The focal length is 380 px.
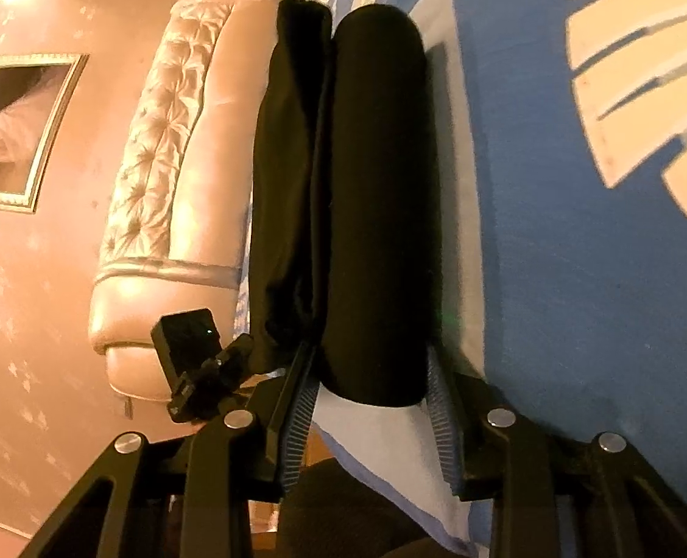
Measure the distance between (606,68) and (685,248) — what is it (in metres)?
0.047

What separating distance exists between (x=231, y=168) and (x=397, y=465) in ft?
3.911

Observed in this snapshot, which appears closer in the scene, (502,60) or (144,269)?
(502,60)

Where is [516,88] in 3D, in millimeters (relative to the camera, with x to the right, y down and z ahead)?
(52, -58, 95)

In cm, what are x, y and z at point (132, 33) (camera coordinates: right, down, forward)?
(-113.9, -124.0, 141.2)

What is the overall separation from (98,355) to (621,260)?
1.657 meters

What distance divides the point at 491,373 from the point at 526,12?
0.115 metres

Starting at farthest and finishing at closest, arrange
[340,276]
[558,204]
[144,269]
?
[144,269] → [340,276] → [558,204]

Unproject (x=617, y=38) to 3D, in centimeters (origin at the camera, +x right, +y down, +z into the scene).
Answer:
(6.4, -5.6, 5.7)

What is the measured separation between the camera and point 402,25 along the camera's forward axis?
0.122 m

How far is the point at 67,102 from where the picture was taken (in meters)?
1.300

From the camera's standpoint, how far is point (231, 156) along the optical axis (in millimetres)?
1183

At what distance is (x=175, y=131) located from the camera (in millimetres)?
1201

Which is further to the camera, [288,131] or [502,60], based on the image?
[288,131]

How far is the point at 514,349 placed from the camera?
9.3 cm

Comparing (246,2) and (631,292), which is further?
(246,2)

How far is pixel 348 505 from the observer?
0.266 meters

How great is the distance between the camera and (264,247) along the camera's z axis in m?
0.151

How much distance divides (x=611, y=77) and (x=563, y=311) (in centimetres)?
5.8

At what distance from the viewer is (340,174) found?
11.9 cm

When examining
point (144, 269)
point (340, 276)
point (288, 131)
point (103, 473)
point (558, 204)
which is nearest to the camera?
point (103, 473)

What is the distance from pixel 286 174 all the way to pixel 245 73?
1.350 metres

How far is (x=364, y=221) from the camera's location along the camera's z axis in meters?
0.114
